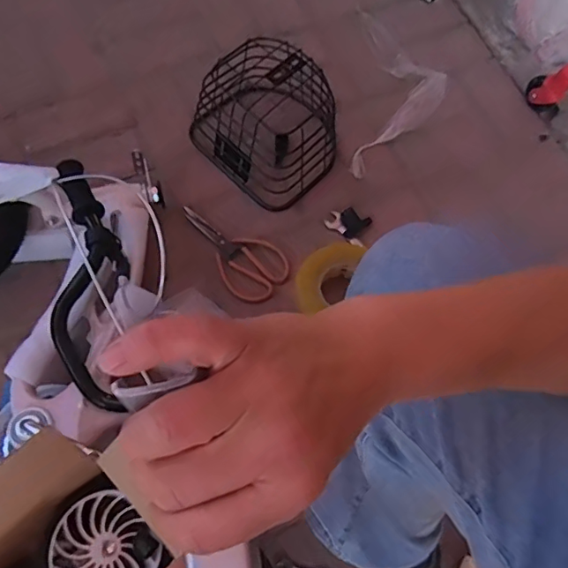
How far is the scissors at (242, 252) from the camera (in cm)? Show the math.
Edge pixels: (187, 219), (289, 264)
Physical span across the line of sight ≈ 18.0 cm
Span in the image = √((289 - 187)² + (264 - 219)²) = 111 px
Focal length ≈ 530 px
Depth = focal length · physical span / span in the image = 530 · 18.0 / 111 = 85.9 cm
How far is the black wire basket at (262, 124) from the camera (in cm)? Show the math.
Edge pixels: (212, 67), (328, 172)
Physical span across the line of sight ≈ 25.9 cm
Span in the image = √((328 - 212)² + (172 - 67)²) = 156 px
Depth = focal length · physical span / span in the image = 530 · 25.9 / 156 = 88.0 cm
